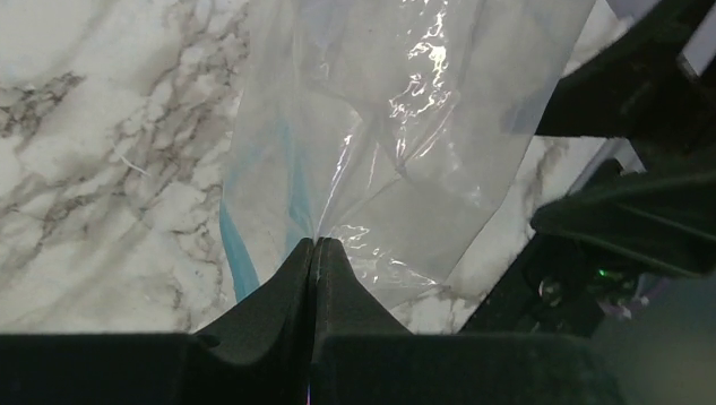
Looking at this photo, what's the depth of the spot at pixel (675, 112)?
About 25.8 cm.

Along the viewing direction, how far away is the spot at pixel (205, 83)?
Roughly 39.5 cm from the viewpoint.

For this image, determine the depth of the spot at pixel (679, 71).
That's 25.4 cm.

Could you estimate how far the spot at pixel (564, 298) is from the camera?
Roughly 53.1 cm.

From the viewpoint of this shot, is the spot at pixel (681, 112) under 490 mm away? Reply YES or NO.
YES

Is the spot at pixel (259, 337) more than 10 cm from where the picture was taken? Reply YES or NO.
NO

